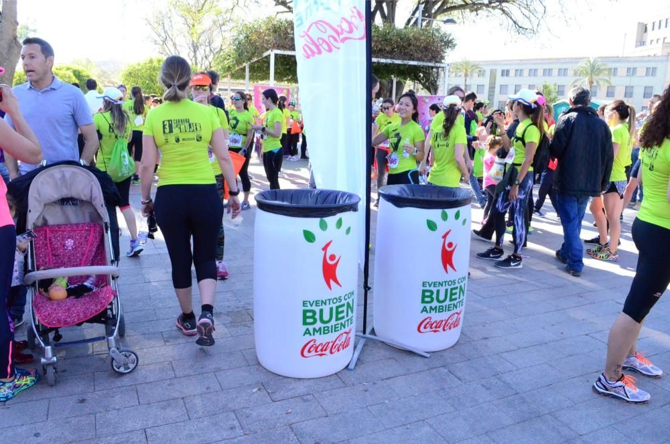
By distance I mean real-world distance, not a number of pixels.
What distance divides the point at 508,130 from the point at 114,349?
531 centimetres

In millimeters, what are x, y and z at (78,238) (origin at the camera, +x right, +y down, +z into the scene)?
(-1801, 118, 3572)

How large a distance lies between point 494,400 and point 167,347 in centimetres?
222

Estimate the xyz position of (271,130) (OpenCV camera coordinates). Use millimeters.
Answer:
(-1004, -1456, 8062)

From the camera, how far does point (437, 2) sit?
25.0m

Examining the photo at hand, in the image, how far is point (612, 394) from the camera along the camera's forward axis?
3.19 meters

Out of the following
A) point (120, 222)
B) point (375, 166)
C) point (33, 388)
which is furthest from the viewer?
point (375, 166)

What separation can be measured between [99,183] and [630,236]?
733cm

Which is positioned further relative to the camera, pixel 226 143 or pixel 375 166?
pixel 375 166

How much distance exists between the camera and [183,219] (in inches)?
137

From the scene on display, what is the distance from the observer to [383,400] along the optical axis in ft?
9.98

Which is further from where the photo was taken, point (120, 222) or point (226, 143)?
point (120, 222)

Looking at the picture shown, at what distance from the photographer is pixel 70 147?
13.3ft

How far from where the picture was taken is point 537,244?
709 cm

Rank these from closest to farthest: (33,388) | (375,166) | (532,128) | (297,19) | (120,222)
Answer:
(33,388), (297,19), (532,128), (120,222), (375,166)

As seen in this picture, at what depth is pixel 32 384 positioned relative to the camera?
9.89ft

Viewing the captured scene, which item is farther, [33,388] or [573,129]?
[573,129]

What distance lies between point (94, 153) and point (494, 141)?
5.01 m

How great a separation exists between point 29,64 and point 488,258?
506 centimetres

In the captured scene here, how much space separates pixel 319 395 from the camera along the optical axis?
10.1ft

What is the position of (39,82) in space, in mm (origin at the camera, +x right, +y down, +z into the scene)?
(-2254, -1070, 3883)

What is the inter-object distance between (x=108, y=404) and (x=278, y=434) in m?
1.01

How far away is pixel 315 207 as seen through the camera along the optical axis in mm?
2977
